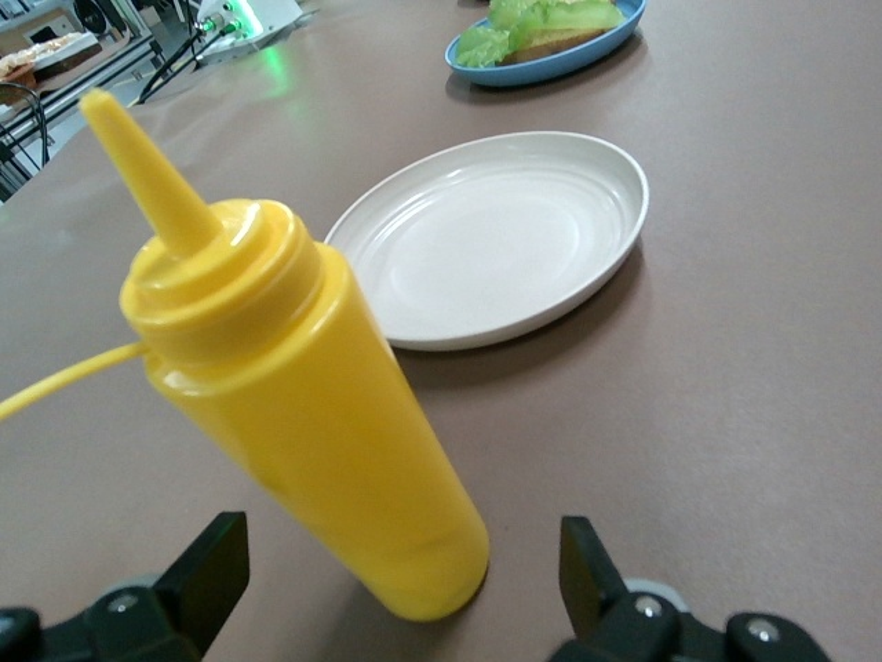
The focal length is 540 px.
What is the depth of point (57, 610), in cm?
23.9
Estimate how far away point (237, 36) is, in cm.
99.4
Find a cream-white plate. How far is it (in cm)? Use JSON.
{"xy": [485, 240], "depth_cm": 33.0}
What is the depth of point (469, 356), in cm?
27.2
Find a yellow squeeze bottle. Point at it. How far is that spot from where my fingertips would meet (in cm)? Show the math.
Where the fingertips would meet: pixel (409, 527), depth ≈ 16.4 cm
Yellow squeeze bottle: pixel (250, 313), depth ≈ 9.4 cm
Ahead = object depth - fingertip depth = 9.4 - 16.4 = -7.0 cm
Right of the fingertips ≈ -2.3 cm
Down from the fingertips ≈ -6.3 cm
Straight-line distance = sqrt(ahead^2 + right^2 + down^2) = sqrt((-7.0)^2 + (-2.3)^2 + (-6.3)^2) = 9.7 cm
